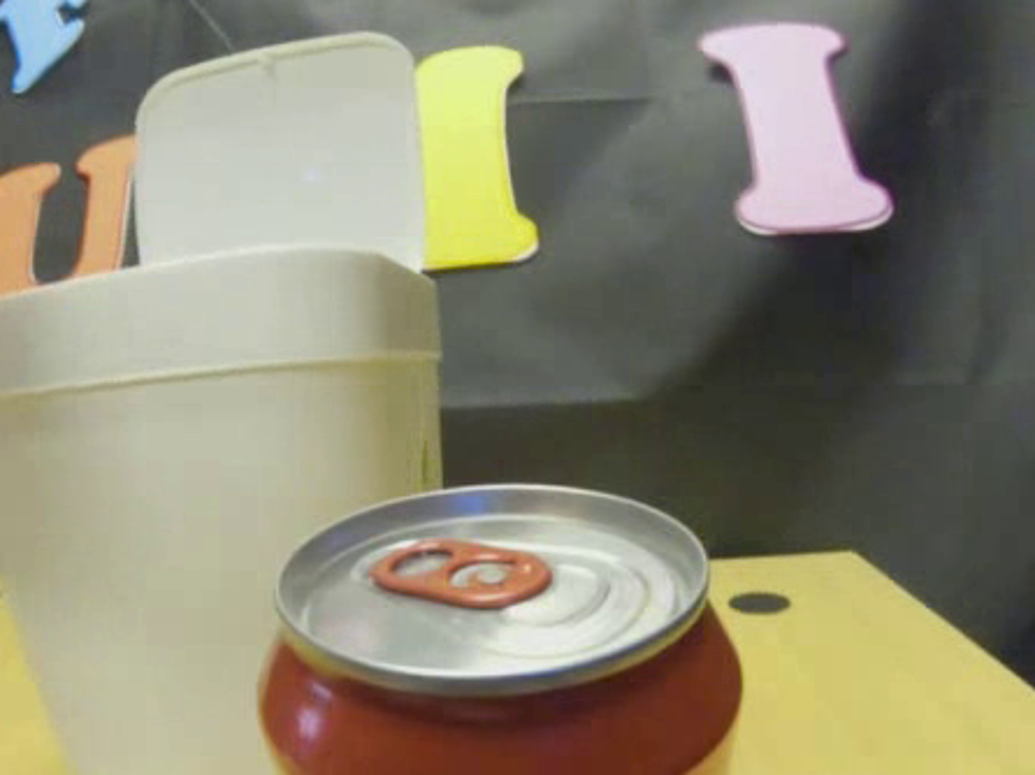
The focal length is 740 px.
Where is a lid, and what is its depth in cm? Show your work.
Pixel: (490, 590)
Edge pixels: (277, 590), (706, 590)
Size in the image = 706 - 277 = 429 px
Physical size ~ 5.6 cm
Depth = focal length * physical size / size in the image = 740 * 5.6 / 429 = 9.7 cm
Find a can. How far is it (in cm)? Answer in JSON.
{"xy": [502, 683], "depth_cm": 7.6}
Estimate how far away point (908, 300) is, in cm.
68.7
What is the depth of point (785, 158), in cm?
66.9
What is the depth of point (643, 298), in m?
0.74
